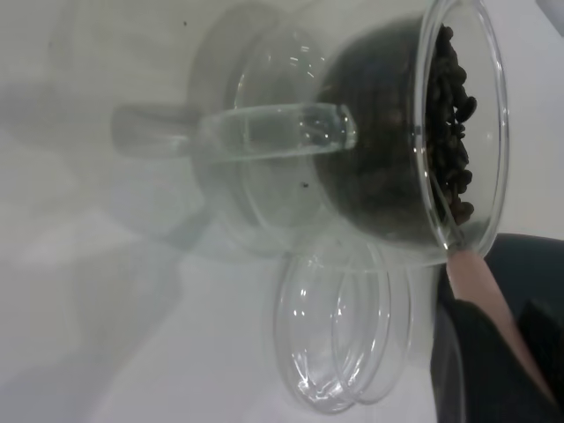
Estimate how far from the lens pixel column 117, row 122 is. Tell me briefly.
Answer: Estimated at 6.5 inches.
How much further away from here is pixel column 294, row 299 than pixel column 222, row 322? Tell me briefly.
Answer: Close to 1.3 inches.
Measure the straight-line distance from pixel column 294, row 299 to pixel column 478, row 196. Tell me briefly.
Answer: Estimated: 3.4 inches.
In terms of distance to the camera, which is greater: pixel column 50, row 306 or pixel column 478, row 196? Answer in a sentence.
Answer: My answer is pixel column 478, row 196.
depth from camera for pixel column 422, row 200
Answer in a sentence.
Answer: Its depth is about 6.1 inches.
